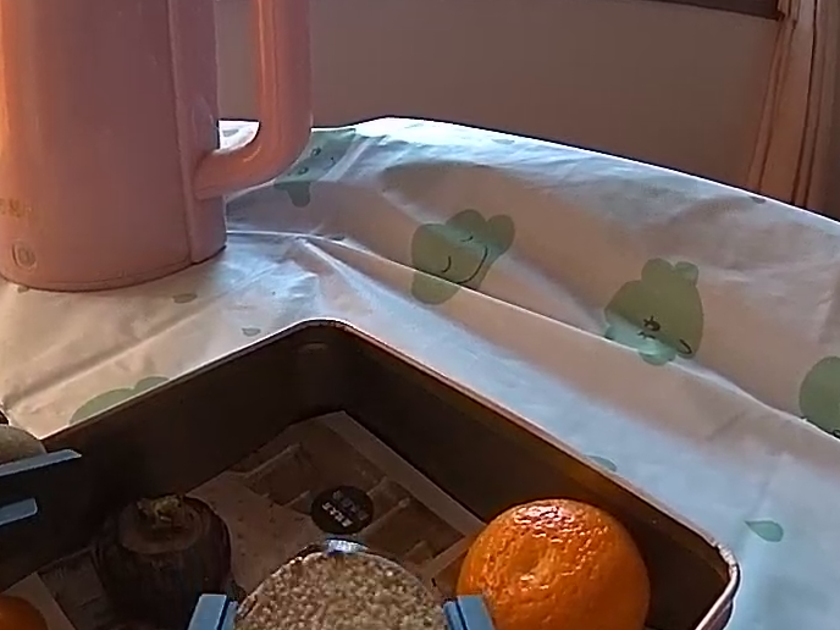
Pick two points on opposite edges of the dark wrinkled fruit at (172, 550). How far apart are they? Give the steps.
Physical span ≈ 3.6 cm
Edges: (110, 598), (217, 517)
Apparent span = √((217 − 110)² + (598 − 517)²) = 134 px
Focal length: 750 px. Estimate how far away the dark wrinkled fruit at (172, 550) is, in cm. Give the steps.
Distance = focal length × physical span ÷ apparent span = 750 × 3.6 ÷ 134 = 20.1 cm
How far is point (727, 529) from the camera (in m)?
0.218
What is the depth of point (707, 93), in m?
1.666
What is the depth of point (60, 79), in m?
0.308
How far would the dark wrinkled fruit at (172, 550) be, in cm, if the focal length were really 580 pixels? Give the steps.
Distance = focal length × physical span ÷ apparent span = 580 × 3.6 ÷ 134 = 15.6 cm
